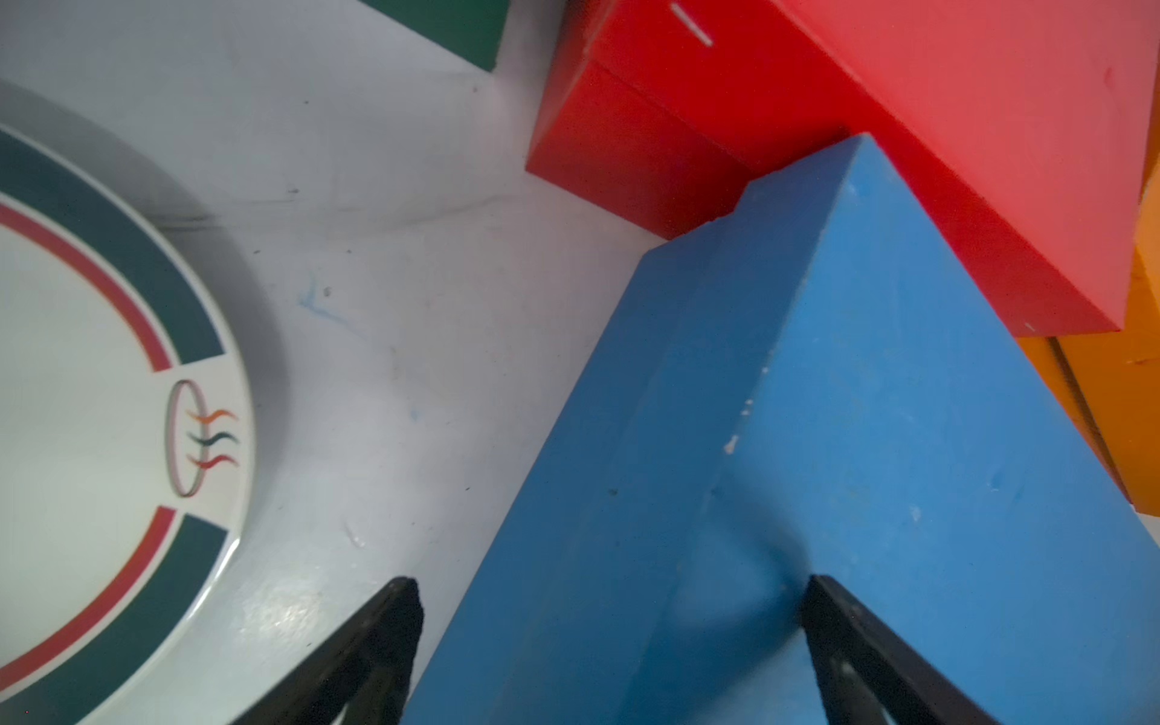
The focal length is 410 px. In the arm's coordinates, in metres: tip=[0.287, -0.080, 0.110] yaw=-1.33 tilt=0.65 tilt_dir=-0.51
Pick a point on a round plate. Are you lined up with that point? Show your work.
Round plate: at (127, 416)
Where the gripper would land if lowered vertically: (592, 592)
Error right in the image ≈ -0.114 m
Error up in the image ≈ 0.035 m
Image right, in the arm's axes = (cos(yaw), sin(yaw)) = (cos(-1.33), sin(-1.33)) = (0.238, -0.971)
Image up, in the arm's axes = (-sin(yaw), cos(yaw)) = (0.971, 0.238)
Move = error right × image right + error up × image up = -0.114 × (0.238, -0.971) + 0.035 × (0.971, 0.238) = (0.007, 0.119) m
Target = tip + move = (0.287, -0.080) + (0.007, 0.119) = (0.294, 0.039) m
Length of the move = √(0.007² + 0.119²) = 0.119 m
Lined up (within 0.02 m)? 0.119 ≥ 0.02, so no
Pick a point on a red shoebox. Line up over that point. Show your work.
Red shoebox: at (1000, 94)
Where the gripper would land if lowered vertically: (592, 592)
Error right in the image ≈ 0.135 m
Error up in the image ≈ 0.130 m
Image right, in the arm's axes = (cos(yaw), sin(yaw)) = (cos(-1.33), sin(-1.33)) = (0.238, -0.971)
Image up, in the arm's axes = (-sin(yaw), cos(yaw)) = (0.971, 0.238)
Move = error right × image right + error up × image up = 0.135 × (0.238, -0.971) + 0.130 × (0.971, 0.238) = (0.158, -0.100) m
Target = tip + move = (0.287, -0.080) + (0.158, -0.100) = (0.445, -0.180) m
Length of the move = √(0.158² + (-0.100)²) = 0.187 m
Lined up to begin with (within 0.02 m)? 0.187 ≥ 0.02, so no
